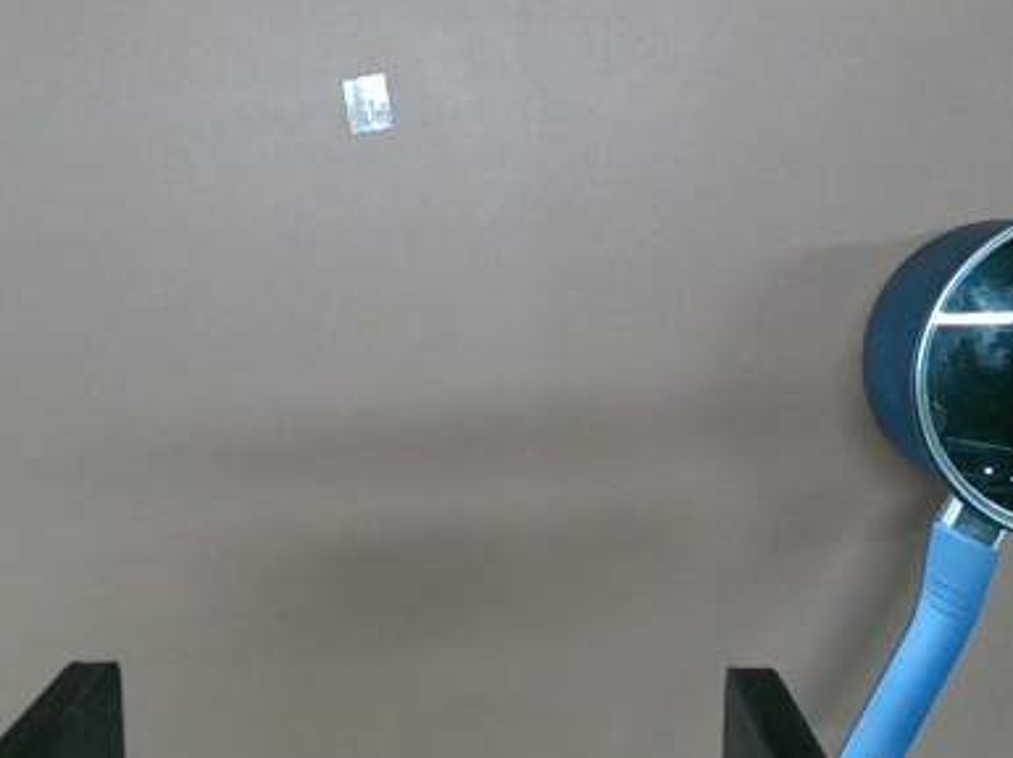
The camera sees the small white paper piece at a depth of 577 millimetres.
